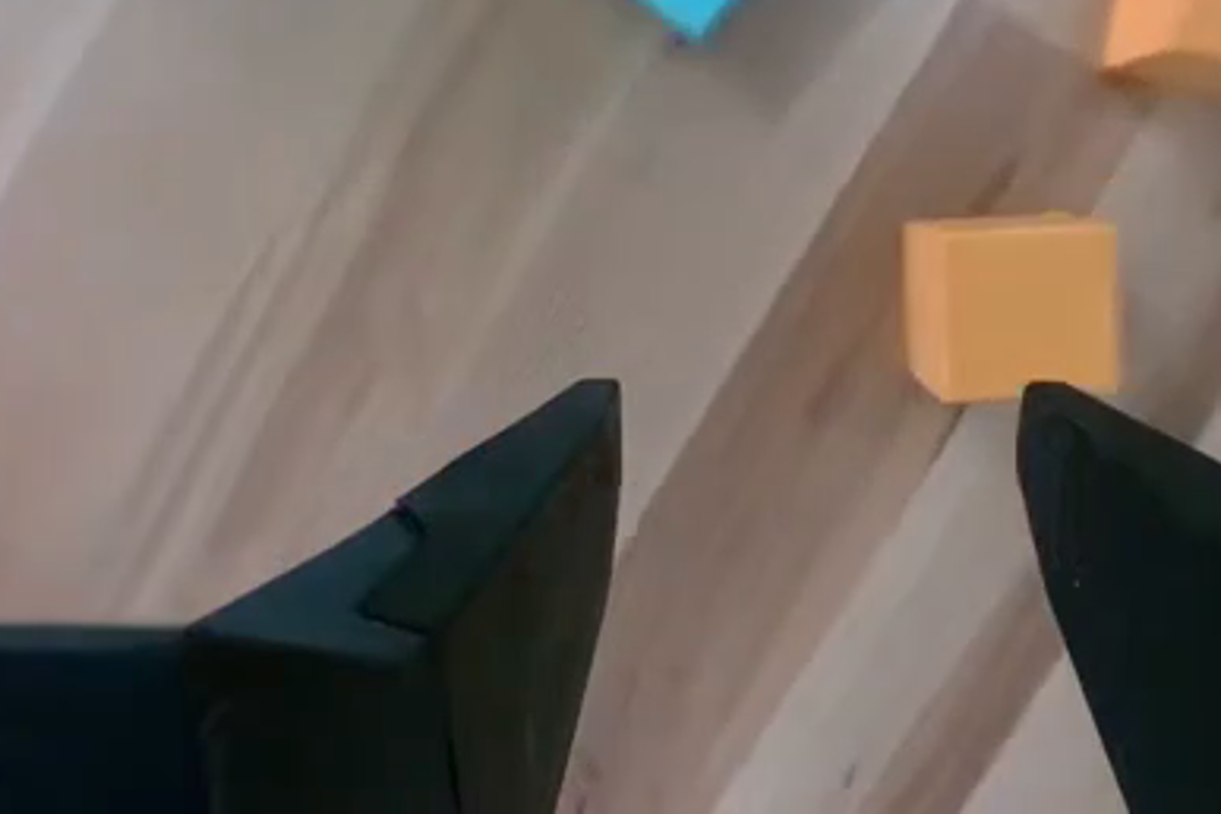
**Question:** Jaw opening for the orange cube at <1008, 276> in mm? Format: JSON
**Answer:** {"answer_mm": 37}

